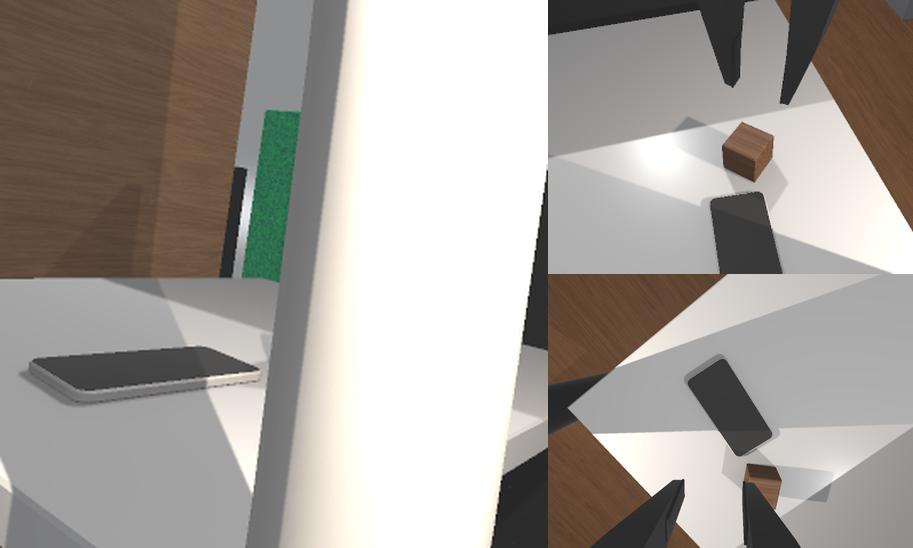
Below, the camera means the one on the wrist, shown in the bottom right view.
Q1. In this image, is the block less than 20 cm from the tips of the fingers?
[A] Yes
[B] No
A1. B

